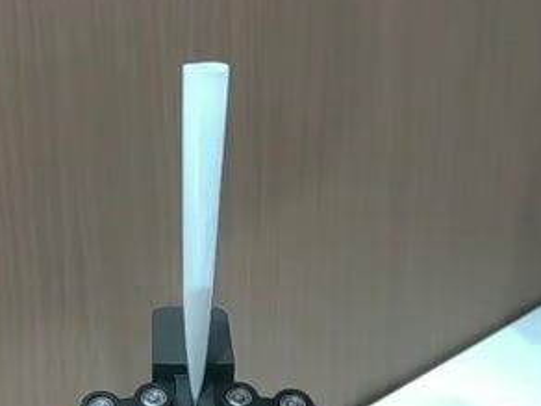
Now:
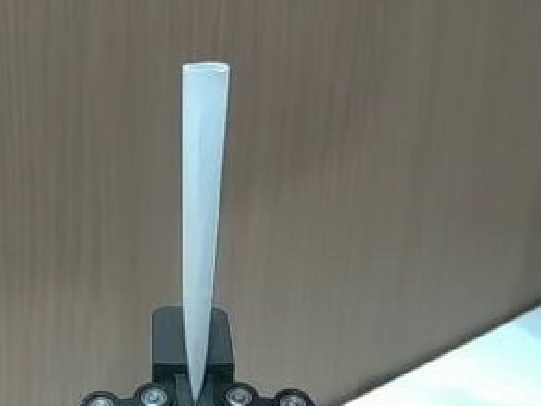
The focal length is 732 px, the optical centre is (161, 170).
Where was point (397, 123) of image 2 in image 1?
[375, 143]
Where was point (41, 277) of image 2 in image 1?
[30, 319]
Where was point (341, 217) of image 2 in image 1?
[326, 239]
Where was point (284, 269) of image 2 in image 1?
[271, 293]
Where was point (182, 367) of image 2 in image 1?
on the gripper
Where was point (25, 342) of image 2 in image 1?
[17, 383]
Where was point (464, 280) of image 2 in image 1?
[455, 290]
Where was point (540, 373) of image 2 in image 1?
[536, 378]
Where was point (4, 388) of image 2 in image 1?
out of view
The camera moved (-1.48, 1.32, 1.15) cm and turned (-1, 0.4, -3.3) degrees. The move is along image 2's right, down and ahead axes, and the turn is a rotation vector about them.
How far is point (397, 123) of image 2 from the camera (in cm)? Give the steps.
Same point in image 1: (375, 143)
Lens distortion: small
Without the rotation = (375, 143) rotated by (1, -0.4, 3.3) degrees = (371, 142)
Disparity in x = 371 − 397 = -26 px
Pixels from centre = 371 − 161 = 210 px
Depth = (focal length × move right − pixels from centre × move ahead) / disparity = (732 × (-1.48) − 210 × 1.15) / (-26) = (-1083.36 − 241.5) / (-26) = -1324.86 / (-26) = 51.0 cm
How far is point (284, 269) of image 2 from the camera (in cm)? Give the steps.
Same point in image 1: (271, 293)
Lens distortion: small
Without the rotation = (271, 293) rotated by (1, -0.4, 3.3) degrees = (259, 286)
Disparity in x = 259 − 284 = -25 px
Pixels from centre = 259 − 161 = 98 px
Depth = (focal length × move right − pixels from centre × move ahead) / disparity = (732 × (-1.48) − 98 × 1.15) / (-25) = (-1083.36 − 112.7) / (-25) = -1196.06 / (-25) = 47.8 cm
